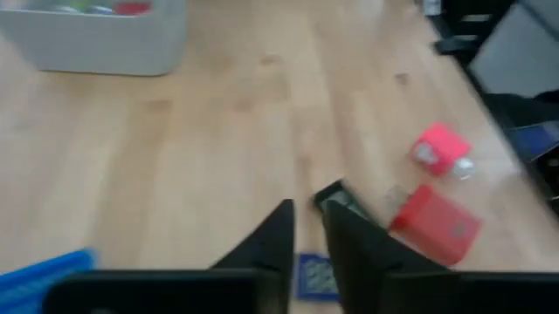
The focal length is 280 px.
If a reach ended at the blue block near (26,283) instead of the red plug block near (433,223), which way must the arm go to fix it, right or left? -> Right.
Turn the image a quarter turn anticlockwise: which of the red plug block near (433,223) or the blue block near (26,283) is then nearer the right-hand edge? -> The blue block.
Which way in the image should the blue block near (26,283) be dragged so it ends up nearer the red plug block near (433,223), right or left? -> Right.
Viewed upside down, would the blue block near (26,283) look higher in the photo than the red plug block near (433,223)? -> Yes.
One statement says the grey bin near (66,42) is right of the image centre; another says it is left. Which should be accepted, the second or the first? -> The second.
